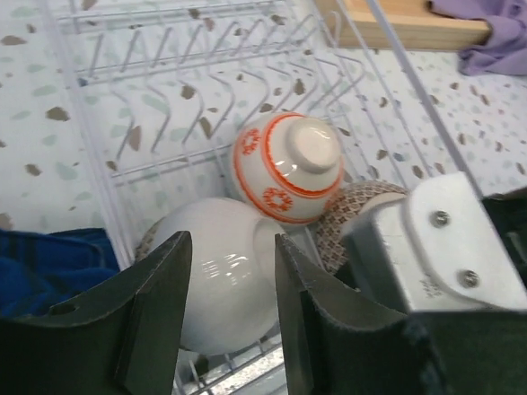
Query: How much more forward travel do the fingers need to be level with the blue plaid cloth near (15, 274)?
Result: 0.6 cm
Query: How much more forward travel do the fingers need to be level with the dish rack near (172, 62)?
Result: 27.9 cm
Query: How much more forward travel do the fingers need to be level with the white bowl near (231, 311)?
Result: 0.5 cm
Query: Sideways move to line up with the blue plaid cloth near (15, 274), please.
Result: Left 11.7 cm
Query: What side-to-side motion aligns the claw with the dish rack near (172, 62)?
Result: Left 7.8 cm
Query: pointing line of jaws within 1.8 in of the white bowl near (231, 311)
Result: No
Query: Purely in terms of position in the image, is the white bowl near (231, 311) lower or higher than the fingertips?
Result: Lower
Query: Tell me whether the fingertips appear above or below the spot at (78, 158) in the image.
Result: Below
